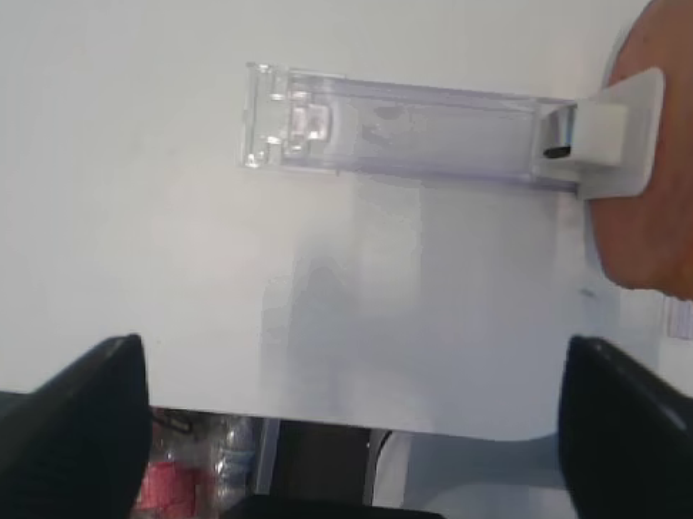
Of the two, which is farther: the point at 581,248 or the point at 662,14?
the point at 581,248

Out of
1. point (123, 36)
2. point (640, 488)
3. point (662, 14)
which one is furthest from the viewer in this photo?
point (123, 36)

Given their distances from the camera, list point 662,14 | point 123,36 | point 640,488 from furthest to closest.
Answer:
point 123,36
point 662,14
point 640,488

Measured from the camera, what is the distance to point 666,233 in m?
0.19

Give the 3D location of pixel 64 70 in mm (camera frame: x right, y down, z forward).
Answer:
(-104, -70, 254)

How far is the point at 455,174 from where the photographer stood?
0.850 ft

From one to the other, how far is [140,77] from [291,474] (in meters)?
0.16

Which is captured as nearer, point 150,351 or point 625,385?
point 625,385

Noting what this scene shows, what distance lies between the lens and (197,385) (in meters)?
0.27

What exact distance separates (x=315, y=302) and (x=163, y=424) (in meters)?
0.08

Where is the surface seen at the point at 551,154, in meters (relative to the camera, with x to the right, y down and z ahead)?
(0.068, -0.035, 0.230)

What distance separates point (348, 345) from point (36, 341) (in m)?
0.12

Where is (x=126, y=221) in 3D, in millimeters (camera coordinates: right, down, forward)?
(-82, -14, 259)

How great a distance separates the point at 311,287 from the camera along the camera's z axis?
26.2 cm

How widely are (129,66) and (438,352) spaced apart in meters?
0.16

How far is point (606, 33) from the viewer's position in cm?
25.5

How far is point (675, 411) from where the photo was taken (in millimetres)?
92

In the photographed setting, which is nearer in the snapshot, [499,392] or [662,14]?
[662,14]

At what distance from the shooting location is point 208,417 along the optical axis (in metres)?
0.27

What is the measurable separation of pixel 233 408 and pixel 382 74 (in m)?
0.14

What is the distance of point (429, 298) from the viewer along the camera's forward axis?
0.863 feet

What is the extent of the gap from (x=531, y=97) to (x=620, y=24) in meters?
0.04

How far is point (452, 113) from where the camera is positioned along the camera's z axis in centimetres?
25.7
